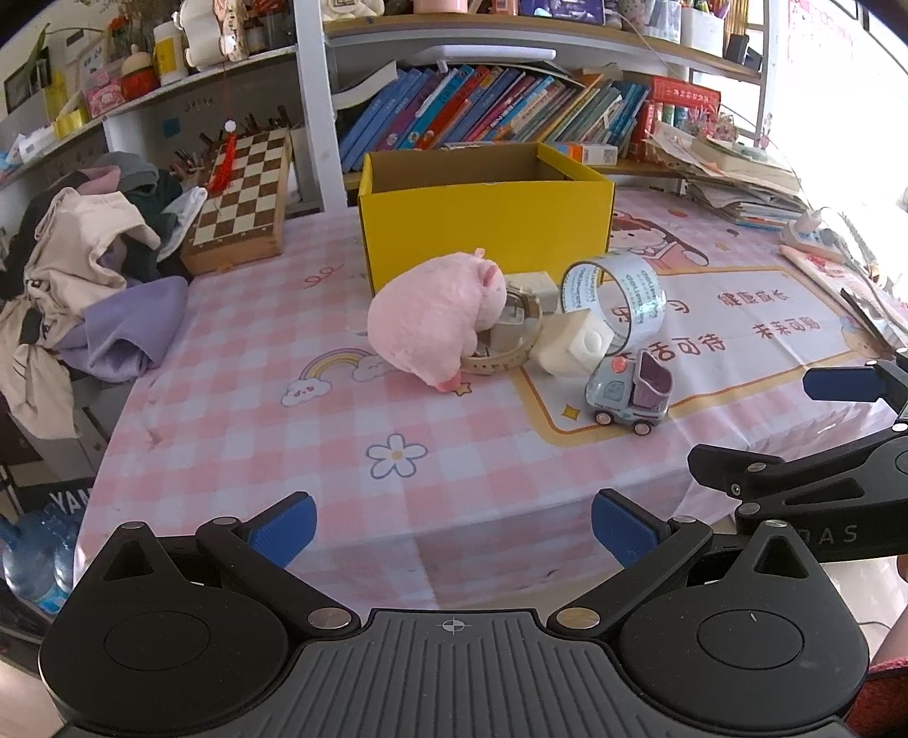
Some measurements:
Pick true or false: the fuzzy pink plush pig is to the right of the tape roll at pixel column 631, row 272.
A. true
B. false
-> B.
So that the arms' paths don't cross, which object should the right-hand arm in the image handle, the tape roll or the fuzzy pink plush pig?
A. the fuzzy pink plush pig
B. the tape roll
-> B.
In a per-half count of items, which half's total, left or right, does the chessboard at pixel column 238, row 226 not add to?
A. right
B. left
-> A.
